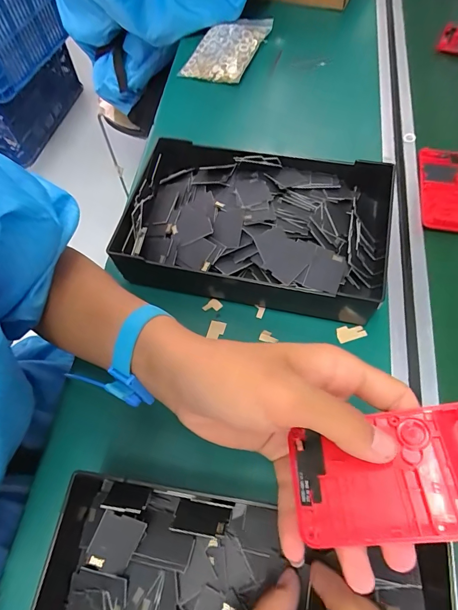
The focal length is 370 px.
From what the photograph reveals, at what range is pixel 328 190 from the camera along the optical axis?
1.234 ft

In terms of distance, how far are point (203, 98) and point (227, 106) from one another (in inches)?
1.45

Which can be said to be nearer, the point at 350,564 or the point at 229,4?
the point at 350,564

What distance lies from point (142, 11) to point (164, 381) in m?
0.648

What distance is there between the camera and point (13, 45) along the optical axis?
1201mm

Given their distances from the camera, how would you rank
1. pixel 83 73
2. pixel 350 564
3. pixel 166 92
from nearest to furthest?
1. pixel 350 564
2. pixel 166 92
3. pixel 83 73

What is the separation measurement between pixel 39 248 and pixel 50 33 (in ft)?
4.631

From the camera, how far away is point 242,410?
18.5 centimetres

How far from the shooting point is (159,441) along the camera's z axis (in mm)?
330

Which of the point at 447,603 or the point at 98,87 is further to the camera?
the point at 98,87

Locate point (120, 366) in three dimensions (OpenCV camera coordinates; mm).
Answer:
(-75, 43, 253)

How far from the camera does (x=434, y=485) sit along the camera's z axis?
0.600 ft

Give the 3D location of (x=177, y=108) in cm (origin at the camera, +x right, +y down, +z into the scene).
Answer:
(-7.6, -29.1, 55.1)

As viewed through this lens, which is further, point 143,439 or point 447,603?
point 143,439

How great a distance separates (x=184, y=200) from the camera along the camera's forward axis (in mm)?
391

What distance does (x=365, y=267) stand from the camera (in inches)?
14.00

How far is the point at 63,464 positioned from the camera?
32.7cm

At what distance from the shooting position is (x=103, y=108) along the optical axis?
3.255ft

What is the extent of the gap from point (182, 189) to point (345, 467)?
1.032 ft

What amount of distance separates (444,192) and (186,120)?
1.179ft

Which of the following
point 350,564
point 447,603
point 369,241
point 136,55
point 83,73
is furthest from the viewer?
point 83,73

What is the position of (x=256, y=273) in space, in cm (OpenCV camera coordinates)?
(2.6, -3.0, 35.1)

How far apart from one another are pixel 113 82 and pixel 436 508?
0.907 m
